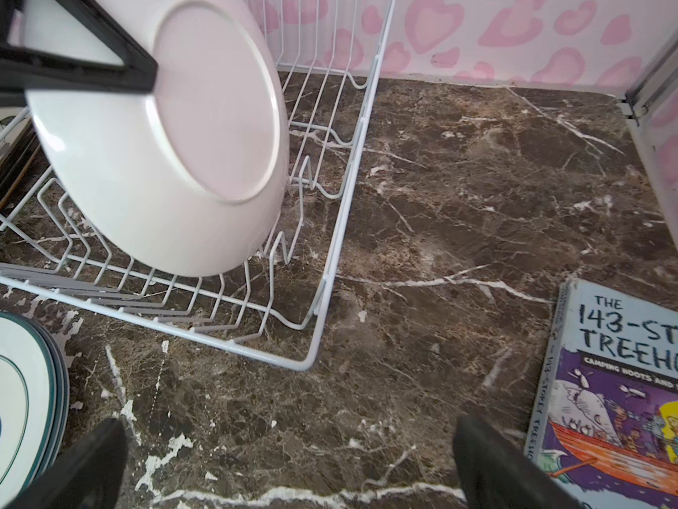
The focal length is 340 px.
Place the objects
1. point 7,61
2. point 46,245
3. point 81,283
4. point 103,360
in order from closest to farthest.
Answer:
point 7,61 < point 103,360 < point 81,283 < point 46,245

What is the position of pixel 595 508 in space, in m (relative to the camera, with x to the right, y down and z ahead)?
(0.166, 0.157, 0.260)

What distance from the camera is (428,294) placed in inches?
13.66

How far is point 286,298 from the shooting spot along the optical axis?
0.333 metres

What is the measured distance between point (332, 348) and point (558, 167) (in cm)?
33.3

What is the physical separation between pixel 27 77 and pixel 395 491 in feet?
1.060

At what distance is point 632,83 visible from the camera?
1.707 feet

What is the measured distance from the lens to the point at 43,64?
115 mm

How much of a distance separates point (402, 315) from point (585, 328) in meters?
0.146

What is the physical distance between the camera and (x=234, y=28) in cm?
20.6

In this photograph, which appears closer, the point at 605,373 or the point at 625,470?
the point at 625,470

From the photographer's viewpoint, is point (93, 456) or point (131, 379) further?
point (131, 379)

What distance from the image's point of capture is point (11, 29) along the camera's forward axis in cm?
11.8

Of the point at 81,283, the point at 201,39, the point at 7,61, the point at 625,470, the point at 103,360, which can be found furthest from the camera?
the point at 81,283

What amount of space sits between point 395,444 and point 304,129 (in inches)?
13.74

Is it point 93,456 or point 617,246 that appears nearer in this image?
point 93,456

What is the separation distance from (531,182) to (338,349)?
288 millimetres

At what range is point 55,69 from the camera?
118mm

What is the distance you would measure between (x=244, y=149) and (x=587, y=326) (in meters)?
0.312

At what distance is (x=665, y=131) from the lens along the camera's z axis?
51.1 cm

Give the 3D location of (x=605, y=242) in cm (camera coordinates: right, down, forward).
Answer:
(26.4, -1.3, 38.8)

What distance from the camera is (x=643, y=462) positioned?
0.898 feet

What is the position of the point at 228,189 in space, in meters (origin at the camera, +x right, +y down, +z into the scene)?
(-0.068, -0.037, 0.198)
